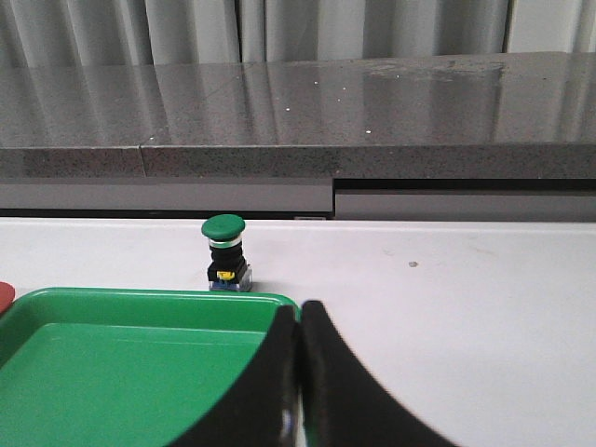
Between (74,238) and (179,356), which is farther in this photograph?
(74,238)

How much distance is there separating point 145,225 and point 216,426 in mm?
532

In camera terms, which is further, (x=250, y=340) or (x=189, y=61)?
(x=189, y=61)

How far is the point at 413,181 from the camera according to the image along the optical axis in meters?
0.542

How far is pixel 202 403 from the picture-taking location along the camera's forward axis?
0.321m

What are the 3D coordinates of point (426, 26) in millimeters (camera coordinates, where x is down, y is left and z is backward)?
(-450, -319, -1118)

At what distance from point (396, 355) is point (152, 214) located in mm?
371

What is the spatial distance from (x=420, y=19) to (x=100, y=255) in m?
0.962

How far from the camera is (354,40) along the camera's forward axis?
114.1cm

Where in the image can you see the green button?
(226, 253)

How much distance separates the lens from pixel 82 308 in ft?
1.323

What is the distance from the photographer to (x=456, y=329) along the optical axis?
38.0 centimetres

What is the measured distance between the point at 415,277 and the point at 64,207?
0.451 meters

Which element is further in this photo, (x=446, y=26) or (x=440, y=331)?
(x=446, y=26)

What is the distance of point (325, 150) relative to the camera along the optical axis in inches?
20.16

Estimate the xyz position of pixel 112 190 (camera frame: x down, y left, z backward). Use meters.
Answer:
(-0.028, 0.231, -0.582)

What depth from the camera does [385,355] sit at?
1.172 ft

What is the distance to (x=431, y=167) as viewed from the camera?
506 mm
